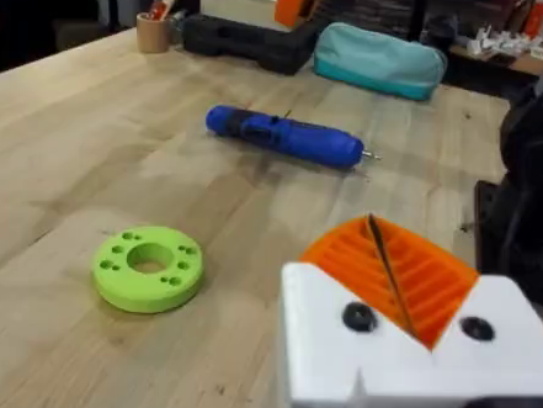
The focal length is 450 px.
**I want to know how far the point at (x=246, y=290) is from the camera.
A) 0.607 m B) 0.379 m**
B) 0.379 m

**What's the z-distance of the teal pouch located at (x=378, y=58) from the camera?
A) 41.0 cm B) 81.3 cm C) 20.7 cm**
B) 81.3 cm

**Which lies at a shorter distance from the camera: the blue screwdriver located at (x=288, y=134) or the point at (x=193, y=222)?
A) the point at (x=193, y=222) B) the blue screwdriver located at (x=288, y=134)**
A) the point at (x=193, y=222)

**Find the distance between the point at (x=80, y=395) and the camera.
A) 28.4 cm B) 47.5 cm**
A) 28.4 cm

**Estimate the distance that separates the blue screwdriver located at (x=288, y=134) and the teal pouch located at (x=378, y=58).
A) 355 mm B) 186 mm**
A) 355 mm

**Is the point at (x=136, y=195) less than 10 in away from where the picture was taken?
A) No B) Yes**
A) No

